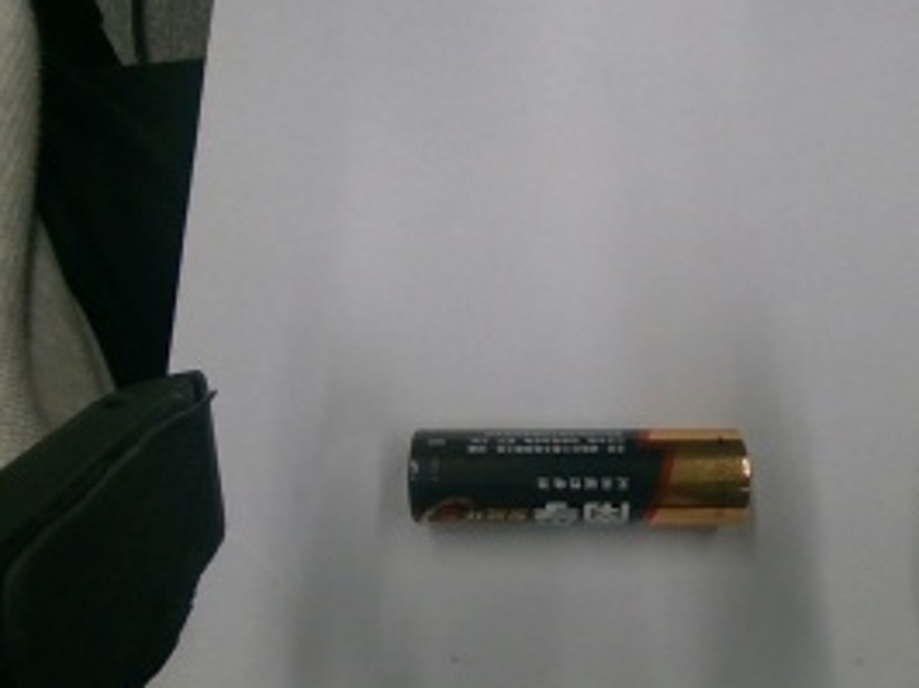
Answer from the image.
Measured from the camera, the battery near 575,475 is 4 in away.
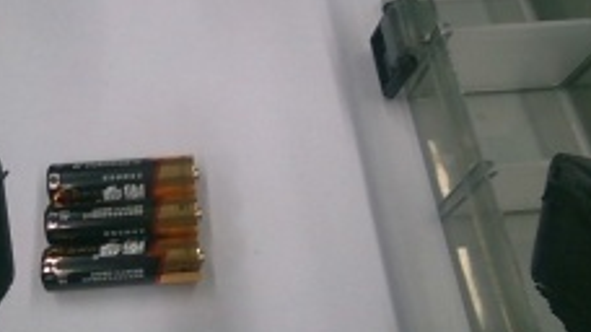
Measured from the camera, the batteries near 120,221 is 7 in away.
